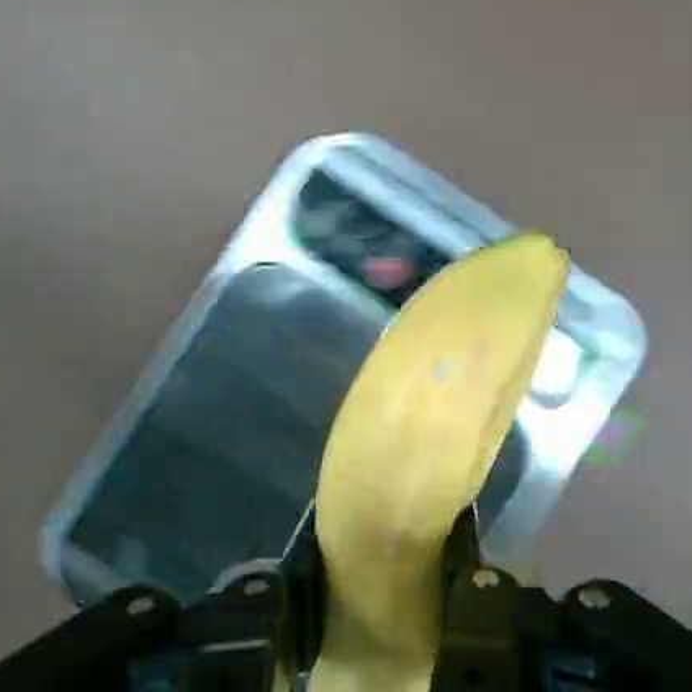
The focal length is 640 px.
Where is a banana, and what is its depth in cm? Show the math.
Position in the image: (424, 417)
Edges: (331, 430), (482, 482)
Size in pixels = √((482 - 331)² + (482 - 430)²) = 160 px
Real size ≈ 3.4 cm
Depth = focal length · real size / size in pixels = 640 · 3.4 / 160 = 13.6 cm
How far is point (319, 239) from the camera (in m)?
0.26
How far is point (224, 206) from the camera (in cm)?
27.2
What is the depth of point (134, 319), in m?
0.27
